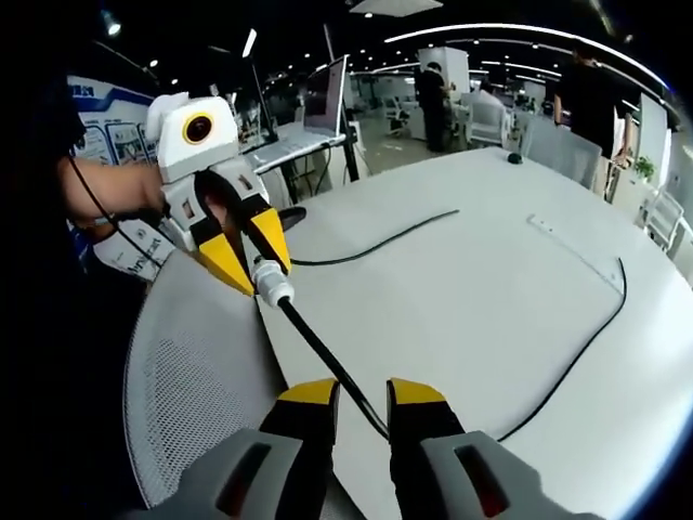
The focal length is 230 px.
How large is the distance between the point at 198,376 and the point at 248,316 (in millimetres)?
154

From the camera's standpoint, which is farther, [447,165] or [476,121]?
[476,121]

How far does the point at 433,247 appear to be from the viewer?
399 mm

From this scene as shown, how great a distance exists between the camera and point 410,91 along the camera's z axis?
3.89 metres

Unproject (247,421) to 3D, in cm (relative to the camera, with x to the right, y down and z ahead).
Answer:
(-12.2, 17.3, 19.6)

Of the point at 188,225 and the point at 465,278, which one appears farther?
the point at 465,278

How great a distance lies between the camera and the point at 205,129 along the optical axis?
131mm

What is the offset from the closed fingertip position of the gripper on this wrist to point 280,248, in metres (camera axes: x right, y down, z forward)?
(-0.053, -0.075, 0.020)

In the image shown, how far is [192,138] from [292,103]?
17.565 ft

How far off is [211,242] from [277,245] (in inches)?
1.78

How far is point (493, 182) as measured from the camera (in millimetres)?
575

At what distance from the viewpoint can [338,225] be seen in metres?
0.49

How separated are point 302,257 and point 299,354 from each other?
204 millimetres

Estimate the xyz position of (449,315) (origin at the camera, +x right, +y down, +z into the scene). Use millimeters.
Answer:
(131, 64, 293)

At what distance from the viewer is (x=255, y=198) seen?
0.514ft

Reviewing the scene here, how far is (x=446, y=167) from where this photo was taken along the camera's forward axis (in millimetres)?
682

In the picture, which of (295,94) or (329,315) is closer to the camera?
(329,315)

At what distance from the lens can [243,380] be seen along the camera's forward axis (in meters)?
0.24

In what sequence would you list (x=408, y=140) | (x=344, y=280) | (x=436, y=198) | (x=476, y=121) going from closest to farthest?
(x=344, y=280) → (x=436, y=198) → (x=476, y=121) → (x=408, y=140)

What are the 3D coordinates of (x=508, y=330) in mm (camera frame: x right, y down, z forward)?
(210, 85, 255)

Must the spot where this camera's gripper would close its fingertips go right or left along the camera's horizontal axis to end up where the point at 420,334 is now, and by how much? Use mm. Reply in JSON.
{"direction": "right", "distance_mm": 81}

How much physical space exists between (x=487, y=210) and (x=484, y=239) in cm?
12.5

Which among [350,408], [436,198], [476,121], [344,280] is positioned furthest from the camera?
[476,121]

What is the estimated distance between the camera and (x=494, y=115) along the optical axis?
6.164 ft

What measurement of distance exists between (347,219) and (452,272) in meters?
0.26

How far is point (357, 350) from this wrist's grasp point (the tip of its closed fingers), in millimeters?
159

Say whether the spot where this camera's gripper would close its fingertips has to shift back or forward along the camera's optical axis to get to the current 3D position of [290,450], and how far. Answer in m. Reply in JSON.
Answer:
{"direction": "back", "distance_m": 0.076}
